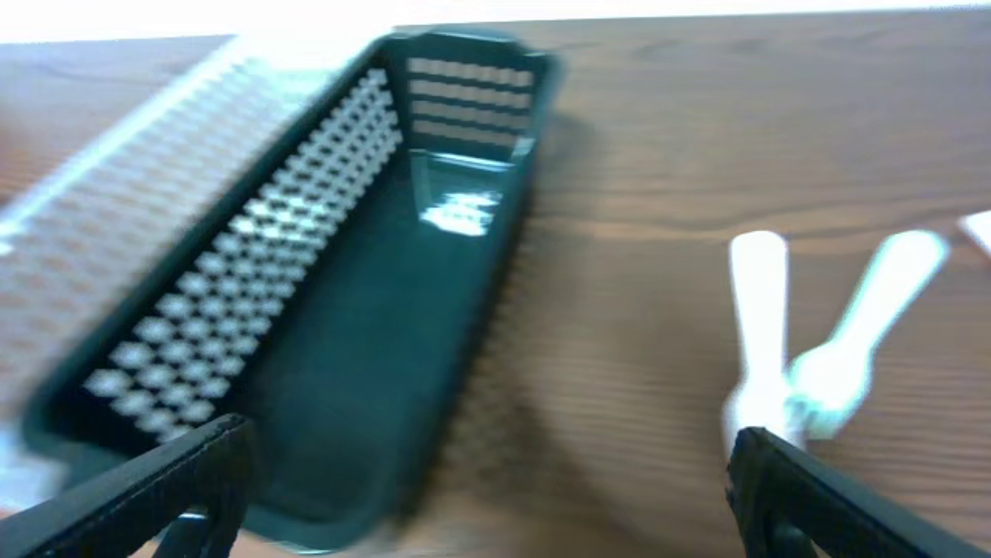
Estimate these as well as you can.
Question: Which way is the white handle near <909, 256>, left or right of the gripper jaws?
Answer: right

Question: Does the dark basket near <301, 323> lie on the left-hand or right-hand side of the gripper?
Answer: left

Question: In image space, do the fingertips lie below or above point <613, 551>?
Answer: above

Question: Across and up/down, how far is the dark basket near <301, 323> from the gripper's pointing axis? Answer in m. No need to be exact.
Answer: left 0.11 / down 0.07

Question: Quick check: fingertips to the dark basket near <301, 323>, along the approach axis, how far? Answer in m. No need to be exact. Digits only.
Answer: 0.18

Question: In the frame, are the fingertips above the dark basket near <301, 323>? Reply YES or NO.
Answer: NO

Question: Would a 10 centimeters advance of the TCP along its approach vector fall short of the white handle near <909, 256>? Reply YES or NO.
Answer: YES

